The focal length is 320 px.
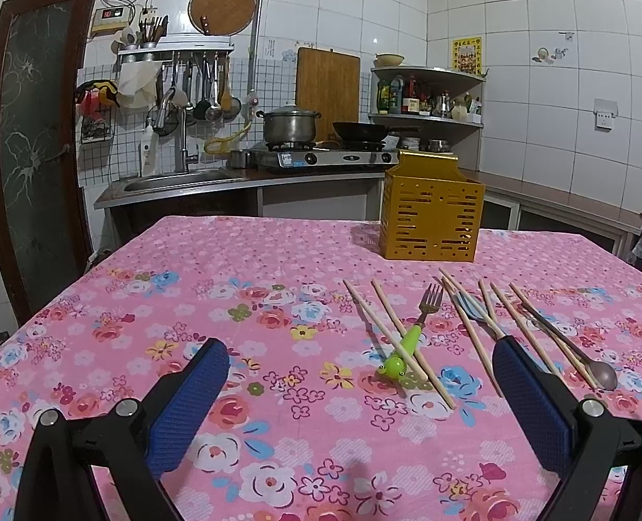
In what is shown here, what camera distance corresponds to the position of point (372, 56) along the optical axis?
5.890 feet

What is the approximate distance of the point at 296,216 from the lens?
135.0cm

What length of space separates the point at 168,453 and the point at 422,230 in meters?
0.458

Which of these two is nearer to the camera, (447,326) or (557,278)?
(447,326)

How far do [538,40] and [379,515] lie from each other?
2185mm

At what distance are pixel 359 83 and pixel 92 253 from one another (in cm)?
185.0

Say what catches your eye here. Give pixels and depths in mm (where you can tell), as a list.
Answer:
- sink (177,180)
- pink flowered tablecloth (234,315): 331 mm
- green-handled fork (411,336): 281 mm
- dark door (36,143)
- pot (289,128): 1331 mm
- yellow holder (432,214): 461 mm

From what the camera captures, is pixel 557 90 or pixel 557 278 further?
pixel 557 90

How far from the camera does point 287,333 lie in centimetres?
30.7

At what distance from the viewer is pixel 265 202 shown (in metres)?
1.241

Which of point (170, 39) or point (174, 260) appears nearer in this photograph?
point (174, 260)

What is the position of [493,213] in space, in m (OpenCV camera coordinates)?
(0.771, -0.213, 1.290)

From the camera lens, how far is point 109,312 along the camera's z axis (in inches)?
12.40

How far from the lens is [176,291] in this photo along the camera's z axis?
0.369 meters

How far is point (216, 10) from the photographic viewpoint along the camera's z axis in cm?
122.6

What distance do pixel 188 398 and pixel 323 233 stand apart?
1.705 ft

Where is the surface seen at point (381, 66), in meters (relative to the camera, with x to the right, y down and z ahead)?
(0.359, -1.241, 1.762)

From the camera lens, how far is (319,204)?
1.395m
